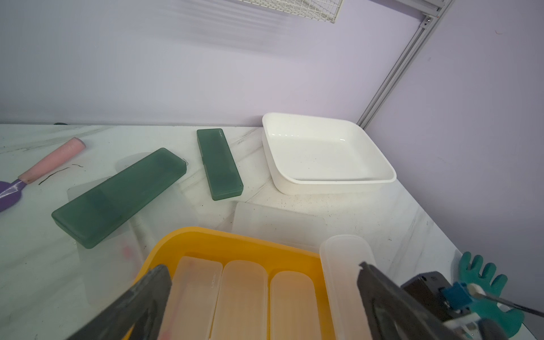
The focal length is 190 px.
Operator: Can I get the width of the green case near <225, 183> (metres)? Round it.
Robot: Approx. 0.07 m
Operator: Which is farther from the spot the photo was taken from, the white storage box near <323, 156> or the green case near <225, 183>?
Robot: The white storage box
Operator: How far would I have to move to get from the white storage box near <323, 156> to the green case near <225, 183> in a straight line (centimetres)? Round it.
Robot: Approx. 33 cm
